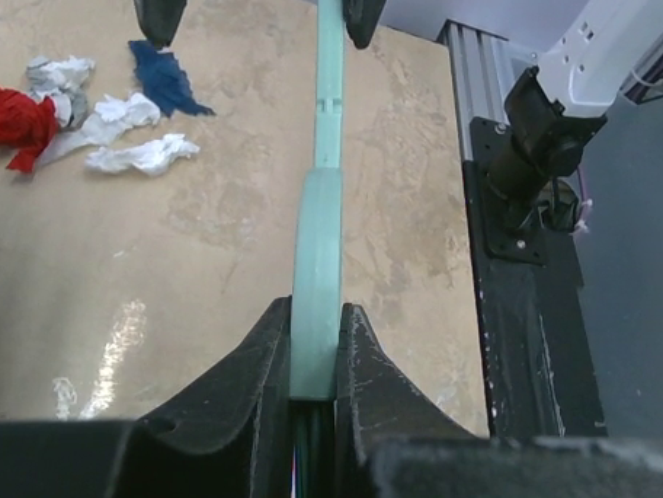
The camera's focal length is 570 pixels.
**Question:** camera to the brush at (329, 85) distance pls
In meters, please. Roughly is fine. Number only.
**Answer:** 0.16

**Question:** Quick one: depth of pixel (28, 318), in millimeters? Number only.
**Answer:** 417

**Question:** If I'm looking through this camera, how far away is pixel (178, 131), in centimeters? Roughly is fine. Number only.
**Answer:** 55

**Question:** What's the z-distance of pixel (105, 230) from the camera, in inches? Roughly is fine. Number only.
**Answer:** 19

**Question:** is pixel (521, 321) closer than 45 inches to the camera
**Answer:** yes

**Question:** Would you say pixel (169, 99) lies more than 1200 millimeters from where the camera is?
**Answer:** no

